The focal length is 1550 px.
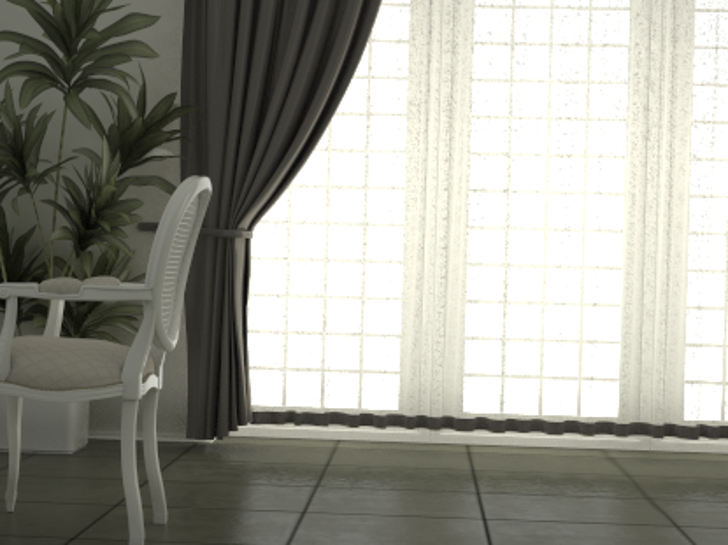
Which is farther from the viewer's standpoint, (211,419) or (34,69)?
(211,419)

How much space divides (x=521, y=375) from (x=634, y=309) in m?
0.57

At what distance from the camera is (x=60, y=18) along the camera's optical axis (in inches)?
237

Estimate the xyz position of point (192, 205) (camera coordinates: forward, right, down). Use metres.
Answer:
(4.56, -0.51, -0.20)

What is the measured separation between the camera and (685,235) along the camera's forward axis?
6765 mm

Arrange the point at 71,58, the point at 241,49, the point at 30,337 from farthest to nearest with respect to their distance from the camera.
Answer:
1. the point at 241,49
2. the point at 71,58
3. the point at 30,337

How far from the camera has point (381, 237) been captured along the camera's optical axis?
6.82 m

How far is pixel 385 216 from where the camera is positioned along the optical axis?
6.79 metres

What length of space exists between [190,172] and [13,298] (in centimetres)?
249

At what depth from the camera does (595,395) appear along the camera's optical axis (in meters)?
6.74

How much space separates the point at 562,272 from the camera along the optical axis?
6719mm

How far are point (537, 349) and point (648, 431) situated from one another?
0.60 m

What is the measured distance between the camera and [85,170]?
6371 mm

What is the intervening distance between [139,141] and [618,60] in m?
2.11

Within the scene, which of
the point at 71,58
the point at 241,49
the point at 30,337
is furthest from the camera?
the point at 241,49

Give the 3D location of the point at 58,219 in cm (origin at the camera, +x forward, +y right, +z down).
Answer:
(692, -137, -24)

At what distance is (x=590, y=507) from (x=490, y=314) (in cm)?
163

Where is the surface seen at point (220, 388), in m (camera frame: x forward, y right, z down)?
(6.62, -0.62, 0.49)

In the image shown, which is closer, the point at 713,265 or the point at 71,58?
the point at 71,58

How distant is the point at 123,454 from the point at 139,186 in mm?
2702

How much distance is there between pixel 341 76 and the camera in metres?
6.71

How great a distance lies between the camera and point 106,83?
6.28 metres
